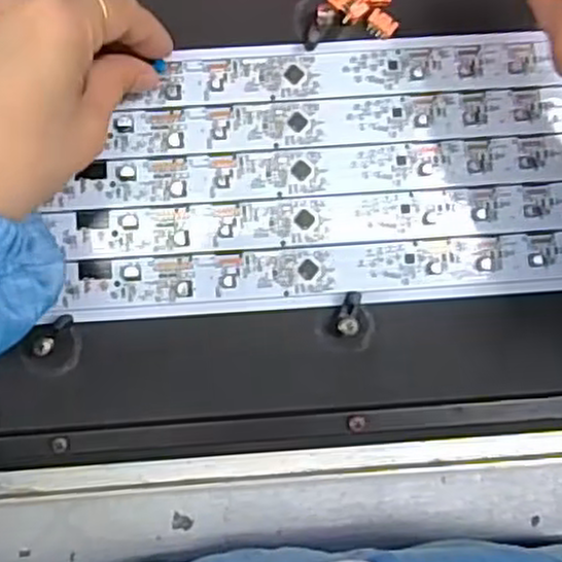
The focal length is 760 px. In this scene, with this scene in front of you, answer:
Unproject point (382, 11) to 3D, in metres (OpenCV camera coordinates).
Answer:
(0.047, -0.124, 0.339)

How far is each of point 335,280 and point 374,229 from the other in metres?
0.03

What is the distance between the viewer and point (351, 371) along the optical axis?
0.35 meters

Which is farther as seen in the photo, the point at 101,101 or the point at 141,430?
the point at 141,430

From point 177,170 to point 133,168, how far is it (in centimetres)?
2.0

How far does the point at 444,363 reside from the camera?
34.9cm

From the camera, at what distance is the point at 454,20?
0.34m

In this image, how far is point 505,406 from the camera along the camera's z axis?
1.143 feet

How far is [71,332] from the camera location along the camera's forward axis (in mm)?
337

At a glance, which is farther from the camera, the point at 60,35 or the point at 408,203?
the point at 408,203

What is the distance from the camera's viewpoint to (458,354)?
0.35 metres

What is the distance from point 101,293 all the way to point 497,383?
179 mm

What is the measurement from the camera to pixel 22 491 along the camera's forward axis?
33.3cm

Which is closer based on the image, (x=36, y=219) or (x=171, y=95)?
(x=36, y=219)

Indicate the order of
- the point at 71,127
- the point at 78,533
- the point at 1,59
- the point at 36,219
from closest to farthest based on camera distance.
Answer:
the point at 1,59, the point at 71,127, the point at 36,219, the point at 78,533

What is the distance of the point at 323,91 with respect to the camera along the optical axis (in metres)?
0.34

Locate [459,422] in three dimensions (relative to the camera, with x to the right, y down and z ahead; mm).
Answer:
(76, 59, 344)

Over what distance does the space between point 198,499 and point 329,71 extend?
197 millimetres

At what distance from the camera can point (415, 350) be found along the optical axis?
348mm

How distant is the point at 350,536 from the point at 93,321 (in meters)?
0.14

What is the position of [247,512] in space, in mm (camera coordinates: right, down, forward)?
(-15, 96, 336)

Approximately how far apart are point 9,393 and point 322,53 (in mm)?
207

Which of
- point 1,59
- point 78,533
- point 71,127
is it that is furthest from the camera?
point 78,533
